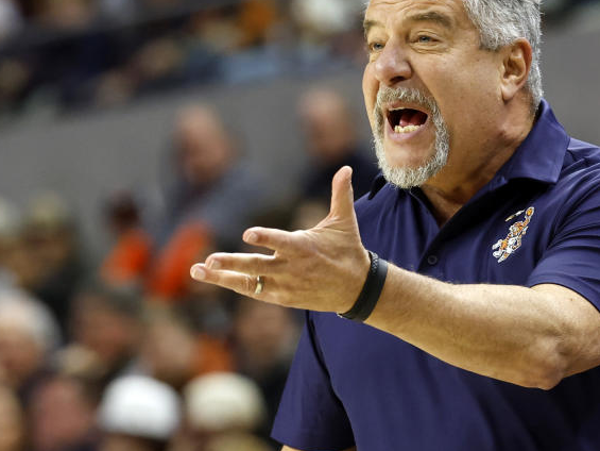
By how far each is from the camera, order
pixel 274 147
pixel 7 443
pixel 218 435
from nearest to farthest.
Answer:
pixel 218 435
pixel 7 443
pixel 274 147

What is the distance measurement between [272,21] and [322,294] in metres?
12.7

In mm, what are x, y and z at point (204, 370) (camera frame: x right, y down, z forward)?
(-437, 663, 13108)

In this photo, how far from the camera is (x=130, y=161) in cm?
1795

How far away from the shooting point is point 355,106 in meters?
15.5

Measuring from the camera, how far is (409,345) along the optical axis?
4585 mm

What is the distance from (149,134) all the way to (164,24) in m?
0.74

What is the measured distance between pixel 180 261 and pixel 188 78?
2.51 metres

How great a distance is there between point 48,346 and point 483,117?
35.8 feet

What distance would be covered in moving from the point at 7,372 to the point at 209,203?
1.38 metres

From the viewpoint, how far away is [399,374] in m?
4.59

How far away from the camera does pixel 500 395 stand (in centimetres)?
436

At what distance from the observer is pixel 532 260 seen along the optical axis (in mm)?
4474

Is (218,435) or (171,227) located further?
(171,227)

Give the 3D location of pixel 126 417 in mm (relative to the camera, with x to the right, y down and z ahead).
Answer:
(-728, 806, 12065)

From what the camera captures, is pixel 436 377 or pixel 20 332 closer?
pixel 436 377

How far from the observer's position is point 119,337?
14.2 metres

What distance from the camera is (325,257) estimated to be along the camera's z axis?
150 inches

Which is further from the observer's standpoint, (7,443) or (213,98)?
(213,98)

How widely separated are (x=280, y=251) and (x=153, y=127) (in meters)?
13.9

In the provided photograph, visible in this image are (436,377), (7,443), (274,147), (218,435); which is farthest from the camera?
(274,147)

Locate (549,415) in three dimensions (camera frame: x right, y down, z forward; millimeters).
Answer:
(377, 286, 4326)

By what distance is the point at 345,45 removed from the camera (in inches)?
620
